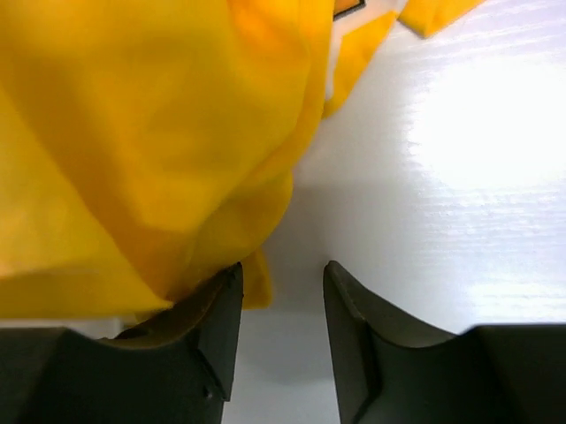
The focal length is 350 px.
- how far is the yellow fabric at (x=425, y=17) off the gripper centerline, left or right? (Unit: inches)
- 2.0 in right
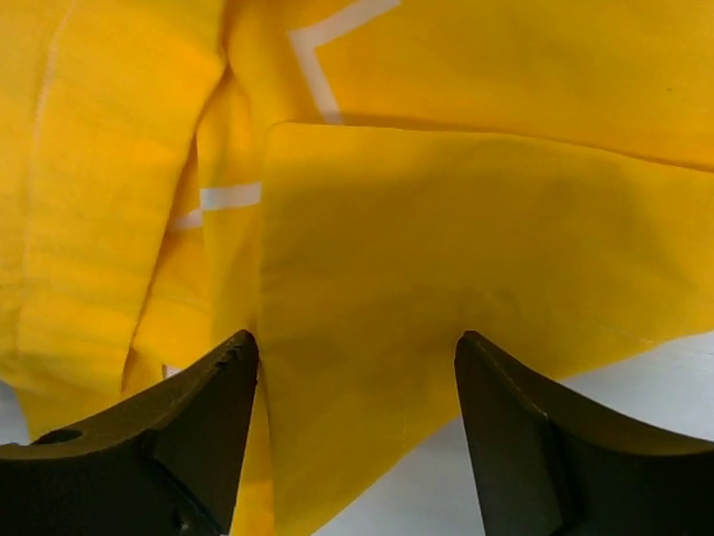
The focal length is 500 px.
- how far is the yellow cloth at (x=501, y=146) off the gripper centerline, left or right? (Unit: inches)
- 1.4 in right
